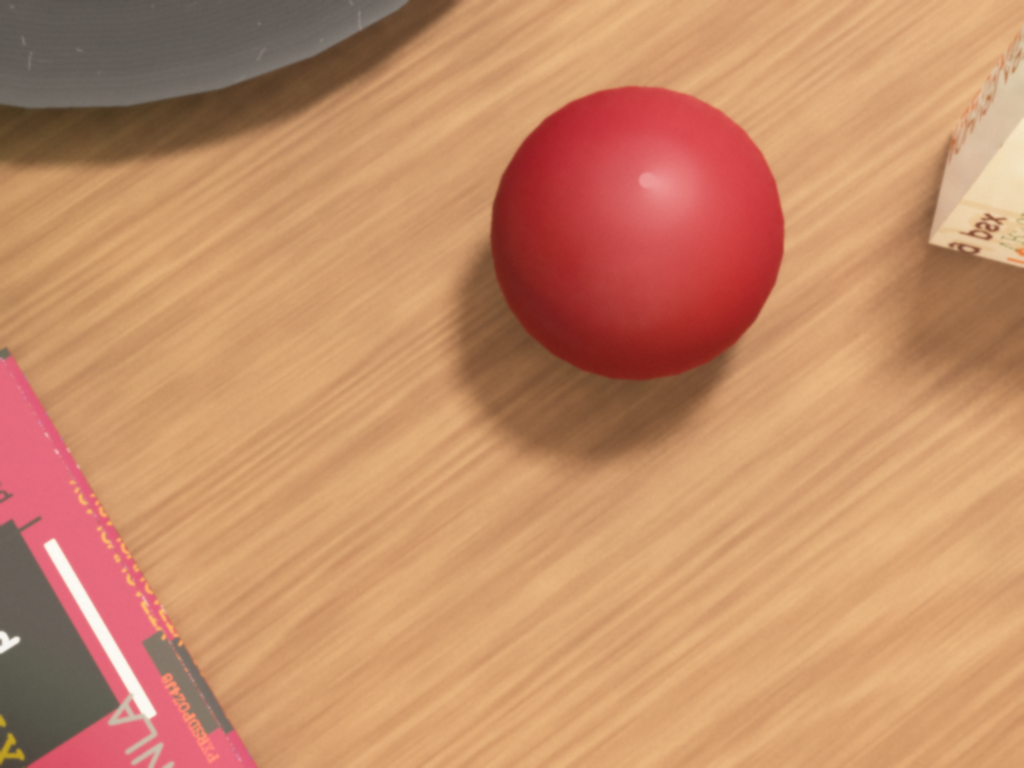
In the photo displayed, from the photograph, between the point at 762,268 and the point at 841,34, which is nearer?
the point at 762,268

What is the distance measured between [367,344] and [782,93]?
0.347 feet

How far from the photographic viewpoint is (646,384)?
0.324 metres

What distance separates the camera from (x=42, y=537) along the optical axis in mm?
301

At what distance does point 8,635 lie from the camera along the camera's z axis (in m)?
0.296

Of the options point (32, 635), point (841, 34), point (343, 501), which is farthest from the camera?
point (841, 34)

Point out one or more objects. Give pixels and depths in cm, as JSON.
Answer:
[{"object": "ball", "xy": [637, 233], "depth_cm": 27.3}]

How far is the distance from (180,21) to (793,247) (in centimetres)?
13.9

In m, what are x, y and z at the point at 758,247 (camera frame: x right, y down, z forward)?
(0.045, -0.025, 0.283)

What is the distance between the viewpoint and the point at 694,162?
0.276 meters

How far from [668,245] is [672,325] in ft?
0.051

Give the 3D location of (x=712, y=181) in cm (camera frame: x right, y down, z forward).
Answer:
(3.6, -3.6, 27.7)

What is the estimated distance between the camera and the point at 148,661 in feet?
0.967

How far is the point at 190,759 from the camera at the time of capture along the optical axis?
0.290 meters

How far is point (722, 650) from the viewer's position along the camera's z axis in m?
0.310

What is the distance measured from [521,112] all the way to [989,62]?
0.103 m

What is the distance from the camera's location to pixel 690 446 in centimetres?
32.0

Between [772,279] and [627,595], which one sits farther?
[627,595]
